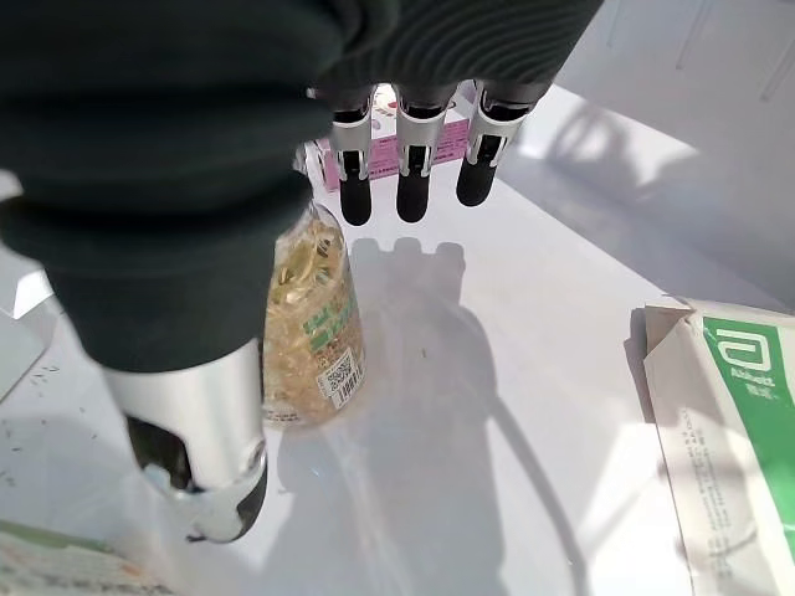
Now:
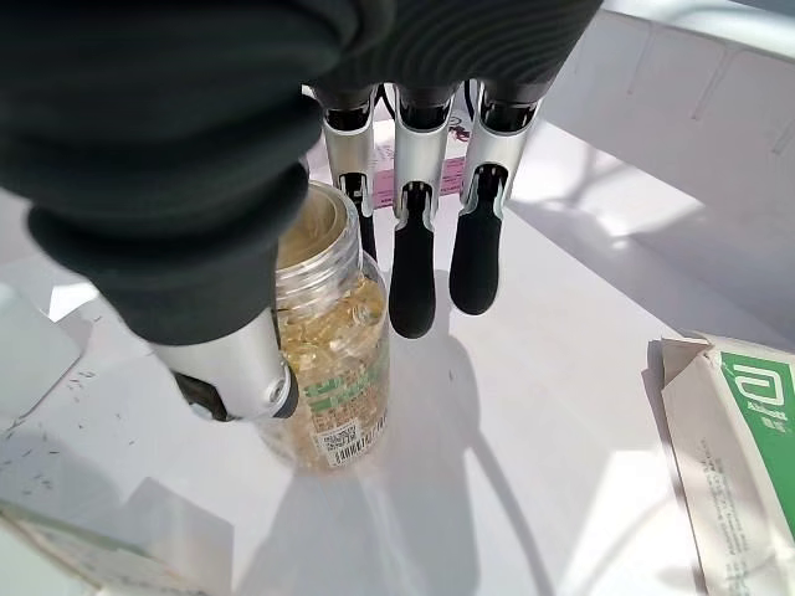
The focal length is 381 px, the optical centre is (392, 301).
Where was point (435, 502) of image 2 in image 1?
[405, 485]
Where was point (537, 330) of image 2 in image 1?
[514, 303]
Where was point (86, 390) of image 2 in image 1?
[50, 385]
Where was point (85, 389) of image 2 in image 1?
[48, 383]
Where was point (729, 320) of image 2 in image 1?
[718, 284]
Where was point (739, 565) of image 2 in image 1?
[721, 541]
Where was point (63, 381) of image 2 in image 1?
[27, 377]
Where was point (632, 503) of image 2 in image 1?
[611, 478]
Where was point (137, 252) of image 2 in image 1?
on the gripper
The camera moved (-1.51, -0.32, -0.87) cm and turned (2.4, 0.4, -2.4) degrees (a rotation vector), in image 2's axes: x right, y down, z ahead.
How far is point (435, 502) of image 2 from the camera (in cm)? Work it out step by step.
Same point in image 1: (405, 485)
Lens distortion: small
Without the rotation = (405, 485) rotated by (-2.4, -0.4, 2.4) degrees = (394, 505)
Shift in x = 394 − 435 = -41 px
Pixels from centre = 394 − 392 = 2 px
Depth = (focal length × move right − pixels from centre × move ahead) ÷ shift = (381 × (-1.51) − 2 × (-0.87)) ÷ (-41) = (-575.31 − (-1.74)) ÷ (-41) = -573.57 ÷ (-41) = 14.0 cm
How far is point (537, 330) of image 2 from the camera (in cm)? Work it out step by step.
Same point in image 1: (514, 303)
Lens distortion: small
Without the rotation = (514, 303) rotated by (-2.4, -0.4, 2.4) degrees = (511, 324)
Shift in x = 511 − 537 = -26 px
Pixels from centre = 511 − 392 = 119 px
Depth = (focal length × move right − pixels from centre × move ahead) ÷ shift = (381 × (-1.51) − 119 × (-0.87)) ÷ (-26) = (-575.31 − (-103.53)) ÷ (-26) = -471.78 ÷ (-26) = 18.1 cm
